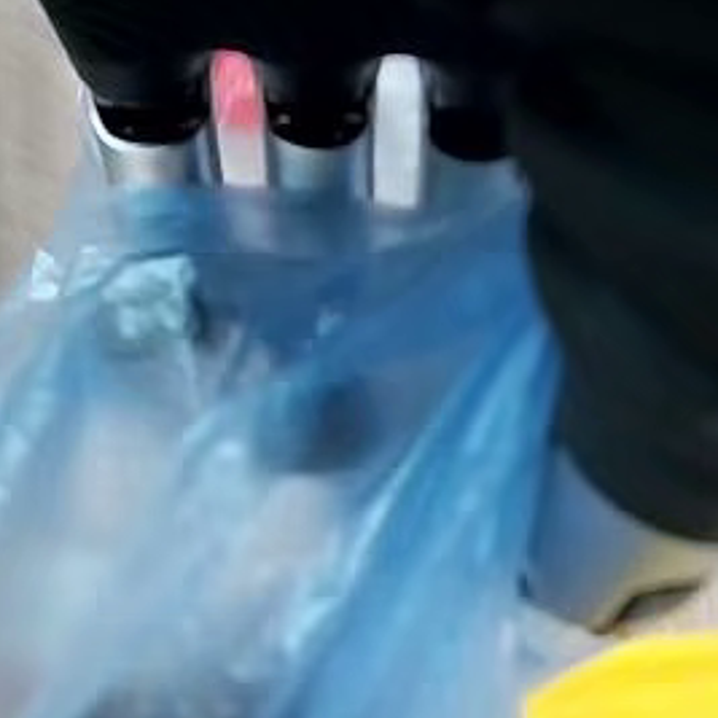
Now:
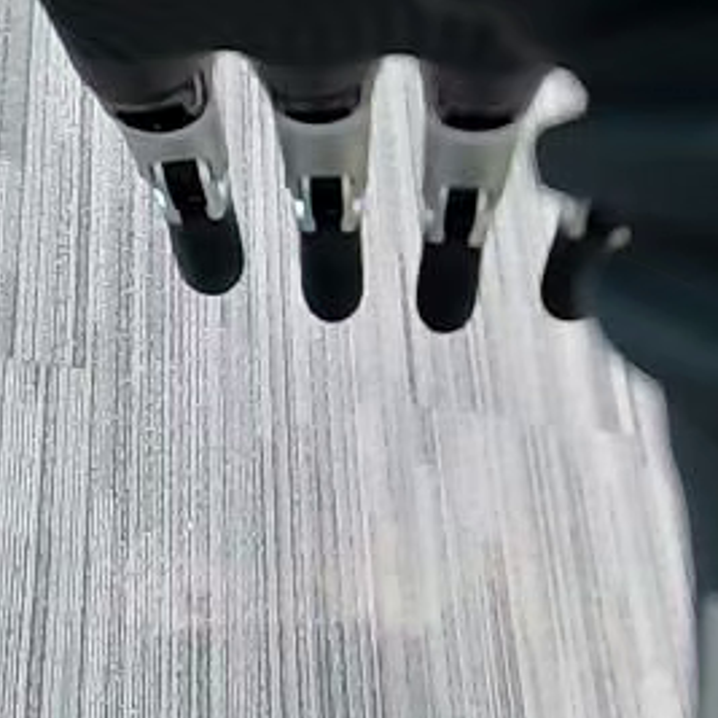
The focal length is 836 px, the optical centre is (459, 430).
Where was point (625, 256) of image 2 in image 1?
on the gripper
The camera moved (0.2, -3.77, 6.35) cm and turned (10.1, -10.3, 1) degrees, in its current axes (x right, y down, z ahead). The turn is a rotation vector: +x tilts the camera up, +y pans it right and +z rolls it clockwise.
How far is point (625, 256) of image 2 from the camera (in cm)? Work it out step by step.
Match in image 1: it moves with the camera, so can't triangulate
Depth by eye ≈ 5.4 cm
